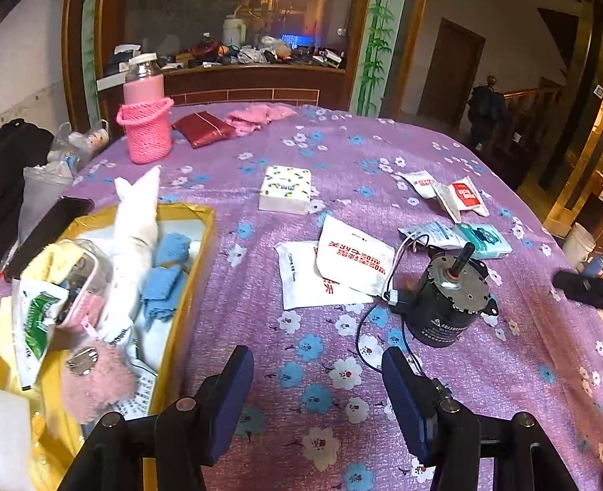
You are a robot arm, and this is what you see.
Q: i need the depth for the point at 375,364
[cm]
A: 17.8 centimetres
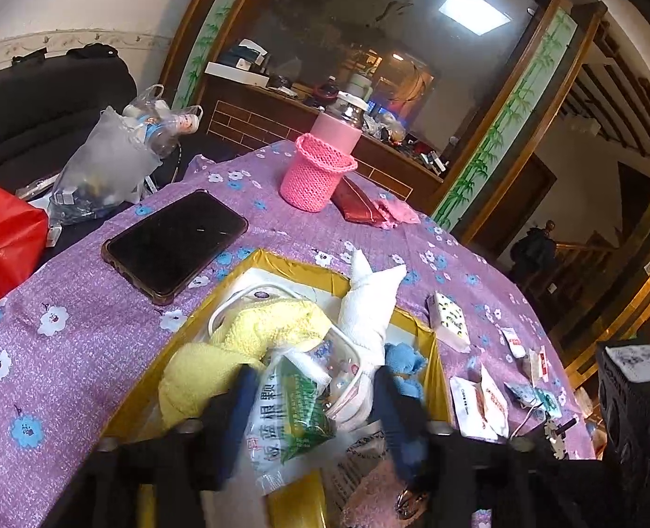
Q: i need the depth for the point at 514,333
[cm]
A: 47.6 centimetres
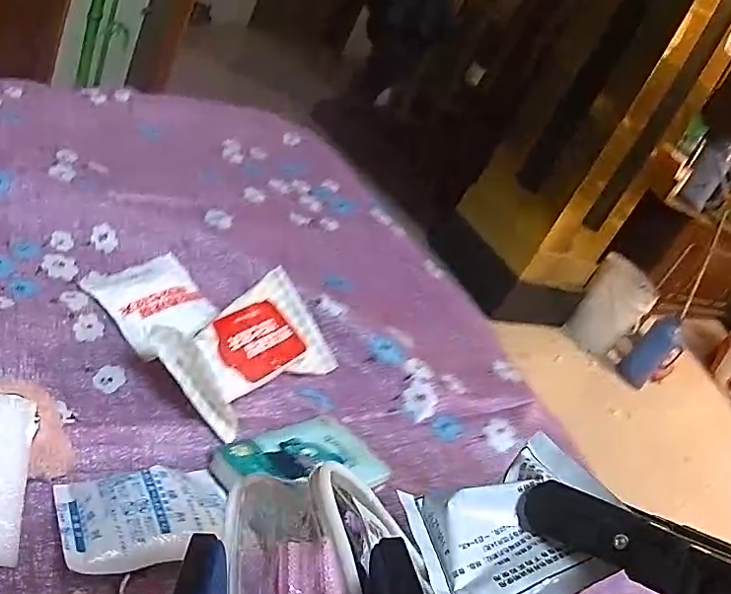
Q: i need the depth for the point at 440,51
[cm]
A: 314.4 centimetres
